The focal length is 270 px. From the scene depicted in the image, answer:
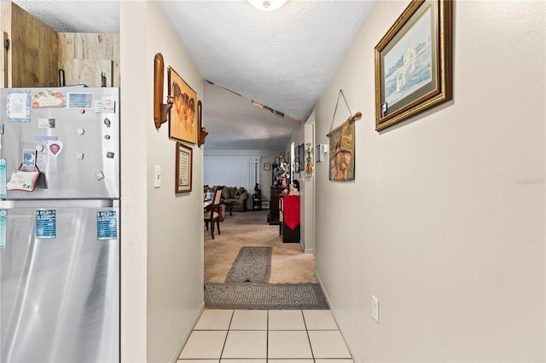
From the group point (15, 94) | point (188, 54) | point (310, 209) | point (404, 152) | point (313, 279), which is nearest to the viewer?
point (404, 152)

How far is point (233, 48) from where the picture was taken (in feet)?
6.50

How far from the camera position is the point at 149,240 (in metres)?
1.45

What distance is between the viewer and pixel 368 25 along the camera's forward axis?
5.06ft

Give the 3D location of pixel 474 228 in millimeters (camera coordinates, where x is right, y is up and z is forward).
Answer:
(566, -133, 759)

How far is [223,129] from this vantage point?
6.36 metres

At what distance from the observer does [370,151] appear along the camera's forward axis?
1.52 metres

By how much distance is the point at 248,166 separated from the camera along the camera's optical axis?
10.4m

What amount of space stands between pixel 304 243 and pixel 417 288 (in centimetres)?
335

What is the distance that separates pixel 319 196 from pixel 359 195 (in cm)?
143

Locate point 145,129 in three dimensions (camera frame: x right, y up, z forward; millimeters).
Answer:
(-671, 272, 1423)

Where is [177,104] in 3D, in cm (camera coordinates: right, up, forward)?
(-64, 52, 181)

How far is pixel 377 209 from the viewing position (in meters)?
1.43

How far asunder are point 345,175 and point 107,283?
1.61m

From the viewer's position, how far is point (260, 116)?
509 cm

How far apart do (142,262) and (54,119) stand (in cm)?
89

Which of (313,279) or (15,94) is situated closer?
(15,94)

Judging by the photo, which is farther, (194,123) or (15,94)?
(194,123)

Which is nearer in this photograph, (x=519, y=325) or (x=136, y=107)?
(x=519, y=325)

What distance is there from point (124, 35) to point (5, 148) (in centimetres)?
86

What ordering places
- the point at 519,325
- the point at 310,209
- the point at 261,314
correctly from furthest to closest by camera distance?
the point at 310,209
the point at 261,314
the point at 519,325

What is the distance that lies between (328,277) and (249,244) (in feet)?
8.25

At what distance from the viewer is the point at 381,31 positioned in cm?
135
